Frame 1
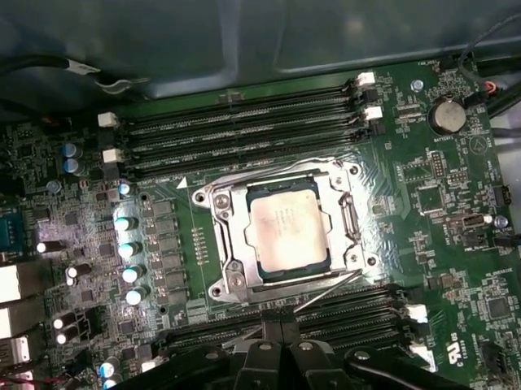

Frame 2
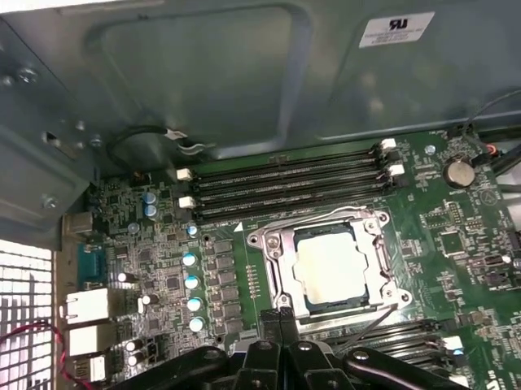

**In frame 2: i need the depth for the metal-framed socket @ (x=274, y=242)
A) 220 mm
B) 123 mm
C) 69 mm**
A

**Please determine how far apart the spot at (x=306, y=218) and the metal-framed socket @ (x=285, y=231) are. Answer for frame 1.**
14 mm

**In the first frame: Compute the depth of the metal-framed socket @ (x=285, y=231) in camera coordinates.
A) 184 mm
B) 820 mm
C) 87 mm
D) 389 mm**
A

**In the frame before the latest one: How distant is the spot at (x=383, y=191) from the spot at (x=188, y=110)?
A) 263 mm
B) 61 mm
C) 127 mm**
C

